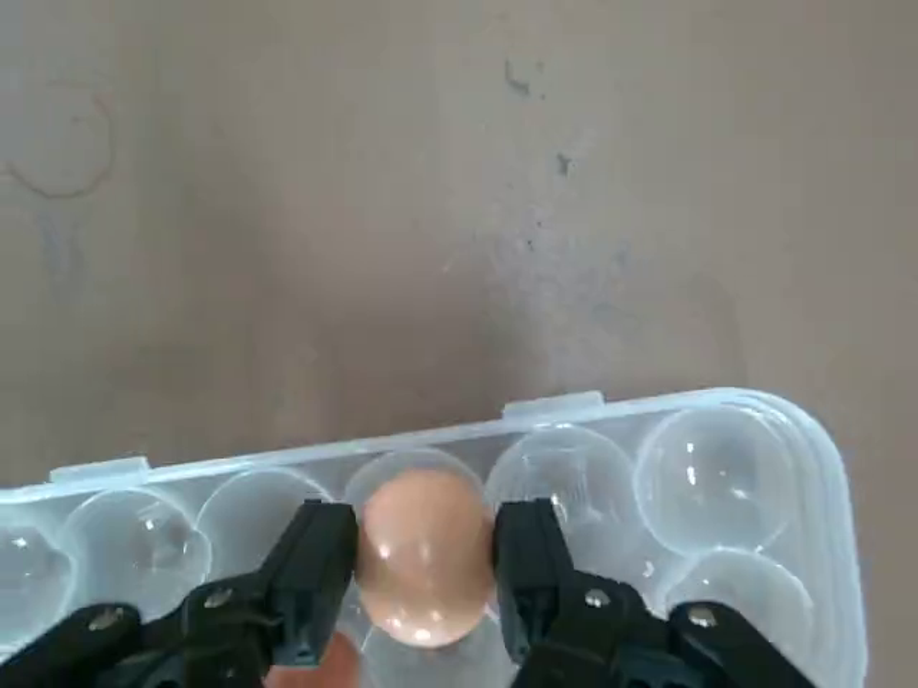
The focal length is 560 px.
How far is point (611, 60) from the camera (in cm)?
19.9
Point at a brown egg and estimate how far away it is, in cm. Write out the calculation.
Pixel: (425, 574)
Edge pixels: (424, 470), (424, 645)
Apparent span = 645 - 470 = 175 px
Actual span ≈ 3.9 cm
Distance from the camera = focal length * actual span / apparent span = 560 * 3.9 / 175 = 12.5 cm
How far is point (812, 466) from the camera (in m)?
0.166
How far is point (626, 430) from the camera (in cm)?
17.4
